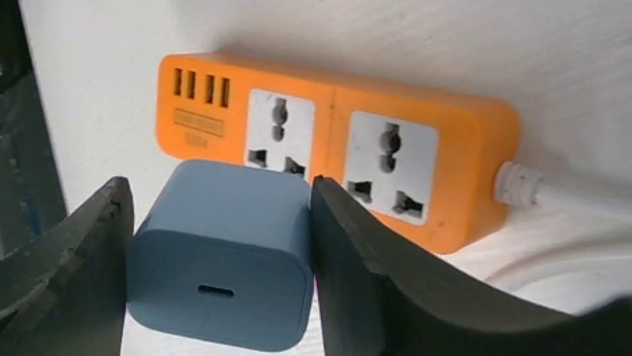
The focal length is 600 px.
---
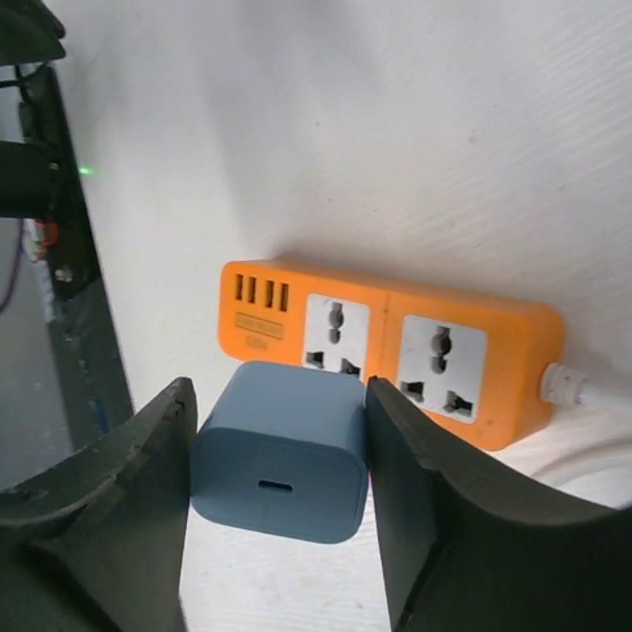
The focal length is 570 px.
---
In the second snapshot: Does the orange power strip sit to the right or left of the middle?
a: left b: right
b: right
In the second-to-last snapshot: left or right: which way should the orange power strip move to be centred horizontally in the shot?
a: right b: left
b: left
